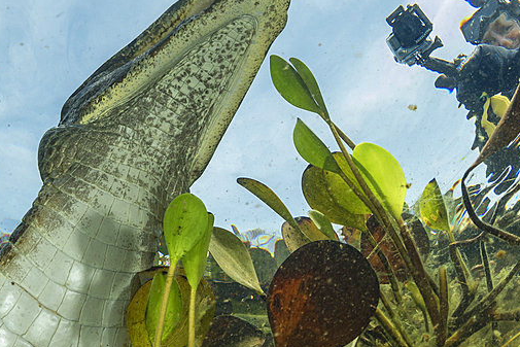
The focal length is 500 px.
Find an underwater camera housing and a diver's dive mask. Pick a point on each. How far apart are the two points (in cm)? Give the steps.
Underwater camera housing: at (418, 44), depth ≈ 108.7 cm
Diver's dive mask: at (493, 12), depth ≈ 115.0 cm
Gap in the image plane ≈ 21.7 cm
Depth gap = 115.0 - 108.7 = 6.3 cm
Distance = √(gap in the image plane² + depth gap²) = √(21.7² + 6.3²) = 22.6 cm
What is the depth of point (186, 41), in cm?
64.7
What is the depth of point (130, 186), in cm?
66.3
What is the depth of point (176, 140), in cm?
68.0
